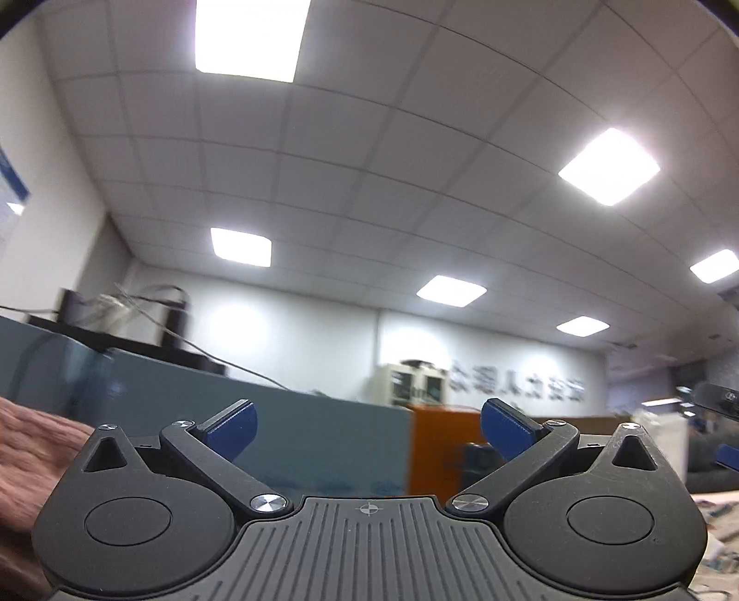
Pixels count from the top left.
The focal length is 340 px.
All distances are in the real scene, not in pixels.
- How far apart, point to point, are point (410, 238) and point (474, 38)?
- 1.94 m
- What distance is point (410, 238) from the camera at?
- That's 3.05 m.
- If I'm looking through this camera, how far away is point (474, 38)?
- Roughly 1.23 m.
